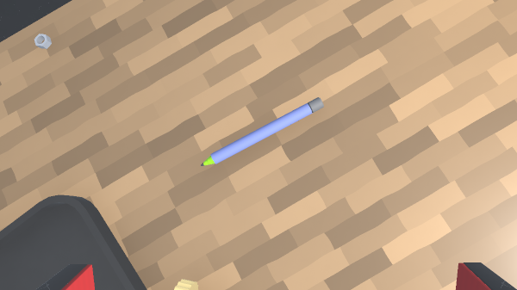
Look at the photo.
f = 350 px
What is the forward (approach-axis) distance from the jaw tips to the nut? 28.3 cm
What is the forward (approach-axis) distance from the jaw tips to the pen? 21.5 cm
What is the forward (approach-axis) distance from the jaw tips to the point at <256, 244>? 19.0 cm
